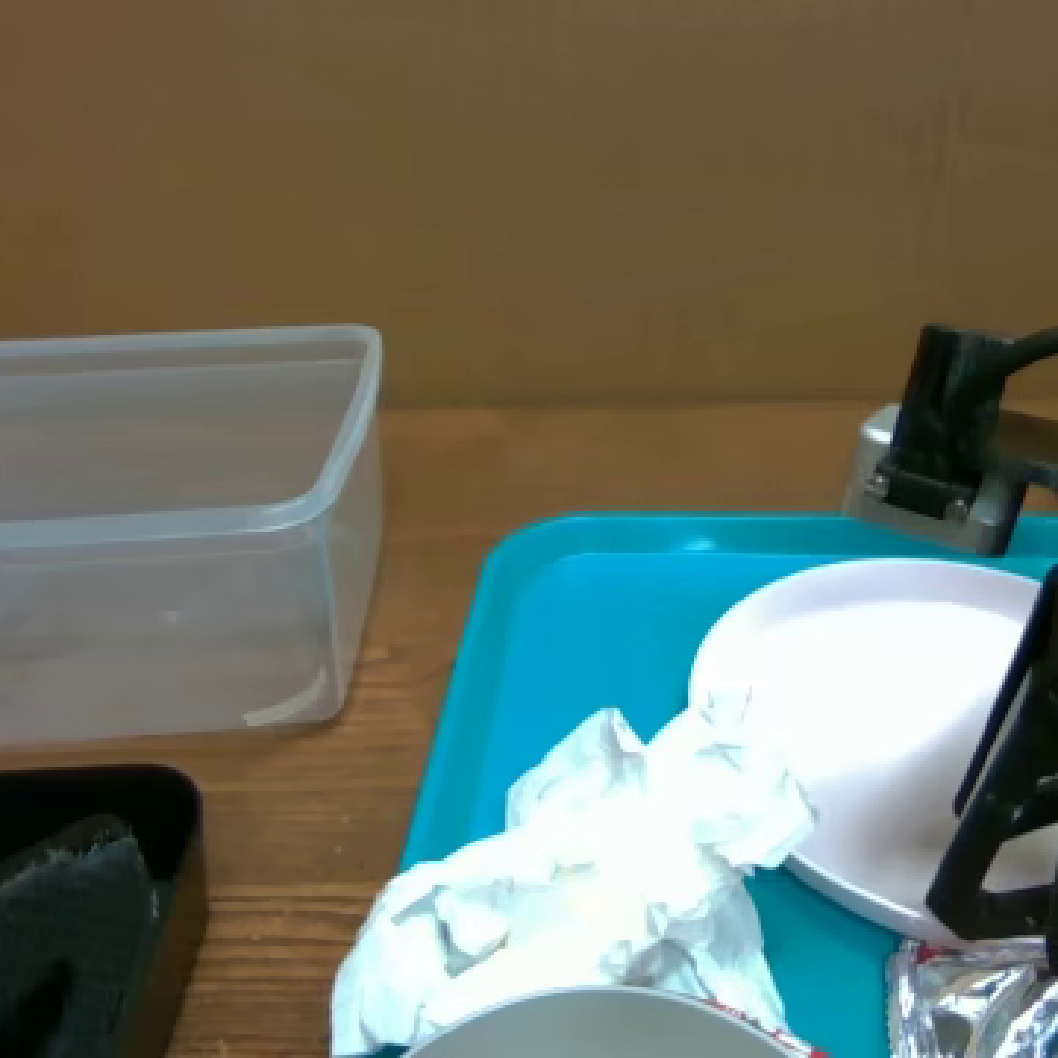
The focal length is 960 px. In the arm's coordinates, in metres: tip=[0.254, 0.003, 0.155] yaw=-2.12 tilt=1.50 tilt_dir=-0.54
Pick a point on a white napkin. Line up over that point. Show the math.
White napkin: at (595, 897)
Spot straight below the gripper: below the picture
Gap right in the picture ≈ -0.003 m
Gap up in the picture ≈ 0.094 m
Picture right, in the arm's axes = (cos(yaw), sin(yaw)) = (cos(-2.12), sin(-2.12)) = (-0.522, -0.853)
Picture up, in the arm's axes = (-sin(yaw), cos(yaw)) = (0.853, -0.522)
Move = gap right × picture right + gap up × picture up = -0.003 × (-0.522, -0.853) + 0.094 × (0.853, -0.522) = (0.082, -0.047) m
Target = tip + move = (0.254, 0.003) + (0.082, -0.047) = (0.336, -0.044) m
Length of the move = √(0.082² + (-0.047)²) = 0.095 m
Lined up already (within 0.02 m)? 0.095 ≥ 0.02, so no
